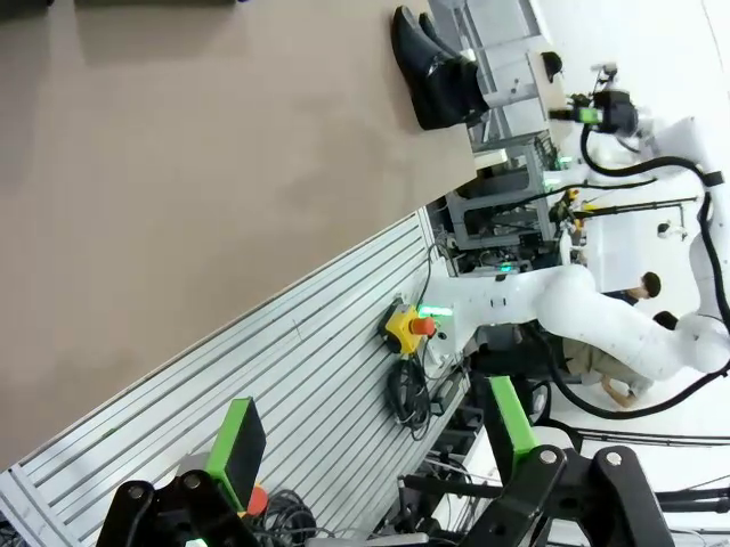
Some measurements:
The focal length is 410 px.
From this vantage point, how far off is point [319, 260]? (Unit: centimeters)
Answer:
53.3 centimeters
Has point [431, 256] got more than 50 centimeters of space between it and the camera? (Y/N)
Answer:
Y
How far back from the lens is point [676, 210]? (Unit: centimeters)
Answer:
250.1 centimeters
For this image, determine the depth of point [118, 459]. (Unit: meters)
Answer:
0.414 meters
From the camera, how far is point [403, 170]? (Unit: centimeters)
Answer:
71.4 centimeters
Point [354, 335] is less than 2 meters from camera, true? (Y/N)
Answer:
Y
